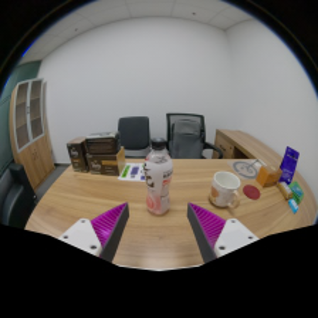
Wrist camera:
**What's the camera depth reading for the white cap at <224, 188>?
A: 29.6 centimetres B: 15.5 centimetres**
A

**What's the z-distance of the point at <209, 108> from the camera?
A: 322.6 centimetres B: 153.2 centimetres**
B

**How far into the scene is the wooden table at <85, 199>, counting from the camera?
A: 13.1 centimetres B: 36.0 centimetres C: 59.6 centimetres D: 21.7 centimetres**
B

